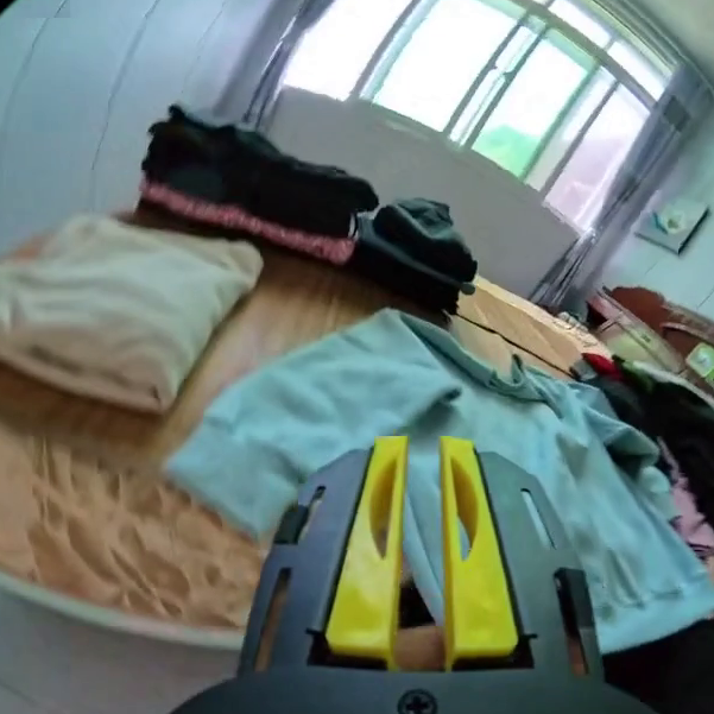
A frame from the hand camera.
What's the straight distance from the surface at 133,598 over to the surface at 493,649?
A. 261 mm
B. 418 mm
B

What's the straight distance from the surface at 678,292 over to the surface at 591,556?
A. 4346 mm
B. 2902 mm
B

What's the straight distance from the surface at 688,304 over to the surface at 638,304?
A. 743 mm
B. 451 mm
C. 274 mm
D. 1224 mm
B

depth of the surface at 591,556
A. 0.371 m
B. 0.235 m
A

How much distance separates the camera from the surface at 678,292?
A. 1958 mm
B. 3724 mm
A

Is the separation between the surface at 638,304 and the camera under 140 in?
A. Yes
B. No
A

